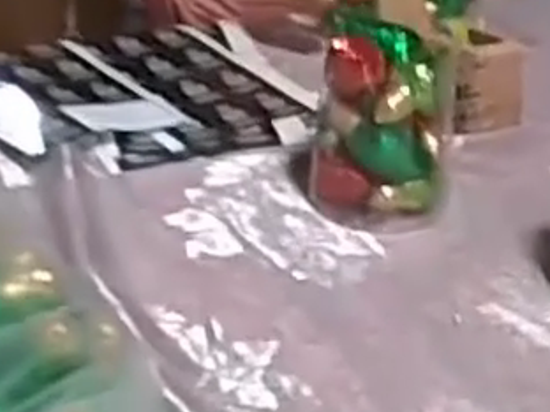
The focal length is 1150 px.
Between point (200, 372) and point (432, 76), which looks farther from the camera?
point (432, 76)

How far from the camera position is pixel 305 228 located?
991 mm

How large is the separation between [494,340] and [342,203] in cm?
21.2

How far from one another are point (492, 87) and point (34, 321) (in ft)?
2.077

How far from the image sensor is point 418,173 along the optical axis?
975 millimetres

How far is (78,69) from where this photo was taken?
122.6 centimetres

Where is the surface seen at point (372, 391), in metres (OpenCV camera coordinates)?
(0.068, 0.128, 0.805)

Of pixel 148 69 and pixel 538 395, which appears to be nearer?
pixel 538 395

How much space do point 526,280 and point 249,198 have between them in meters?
0.255

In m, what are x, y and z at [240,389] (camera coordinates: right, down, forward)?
(-0.023, 0.125, 0.803)

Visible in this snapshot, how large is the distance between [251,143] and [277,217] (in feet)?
0.441

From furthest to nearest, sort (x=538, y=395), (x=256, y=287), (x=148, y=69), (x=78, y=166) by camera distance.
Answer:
1. (x=148, y=69)
2. (x=78, y=166)
3. (x=256, y=287)
4. (x=538, y=395)

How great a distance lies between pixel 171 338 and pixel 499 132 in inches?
17.87

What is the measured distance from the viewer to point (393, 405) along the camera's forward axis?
792mm

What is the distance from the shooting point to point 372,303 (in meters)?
0.897

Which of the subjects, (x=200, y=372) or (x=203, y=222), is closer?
(x=200, y=372)

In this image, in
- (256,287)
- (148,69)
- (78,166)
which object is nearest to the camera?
(256,287)

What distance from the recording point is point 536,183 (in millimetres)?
1089

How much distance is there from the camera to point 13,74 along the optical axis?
1186mm

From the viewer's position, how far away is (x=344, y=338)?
0.859 meters

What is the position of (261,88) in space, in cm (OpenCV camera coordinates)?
(-1.4, -12.4, 122.1)

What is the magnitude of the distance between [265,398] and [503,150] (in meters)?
0.457

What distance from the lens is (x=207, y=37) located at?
4.341 feet
